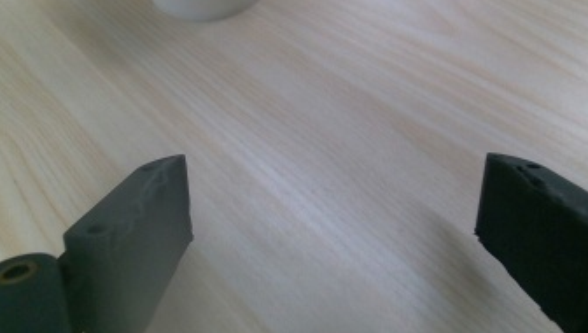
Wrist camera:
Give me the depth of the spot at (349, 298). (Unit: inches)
4.2 inches.
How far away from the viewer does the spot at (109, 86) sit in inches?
5.9 inches.
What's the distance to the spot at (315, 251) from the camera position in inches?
4.5 inches.
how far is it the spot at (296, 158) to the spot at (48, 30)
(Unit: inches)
5.0 inches.
